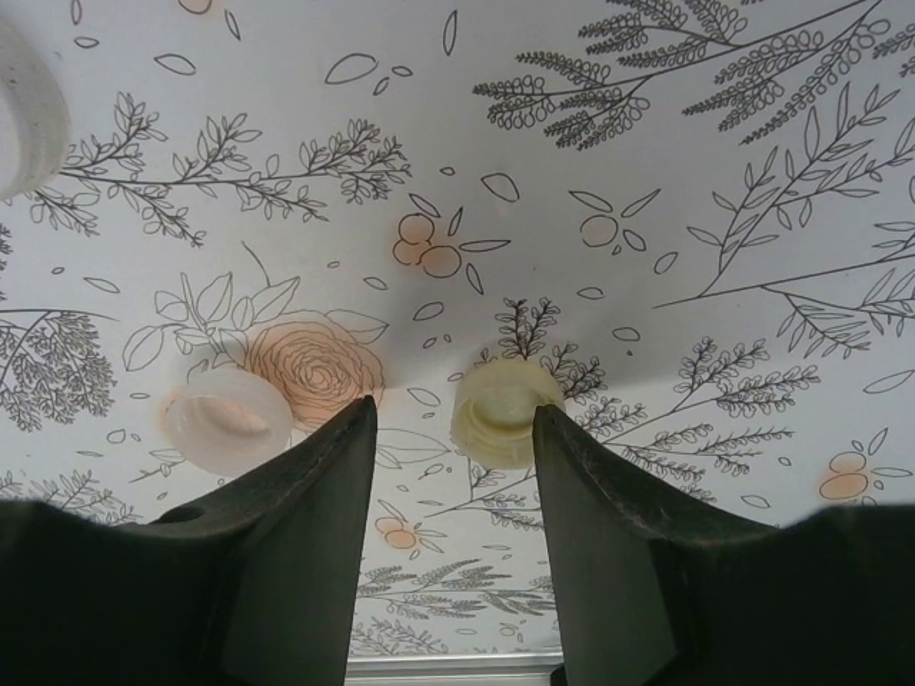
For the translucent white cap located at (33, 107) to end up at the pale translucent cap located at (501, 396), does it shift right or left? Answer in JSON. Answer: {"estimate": "right"}
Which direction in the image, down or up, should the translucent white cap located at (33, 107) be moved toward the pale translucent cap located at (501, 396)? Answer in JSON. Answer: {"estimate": "down"}
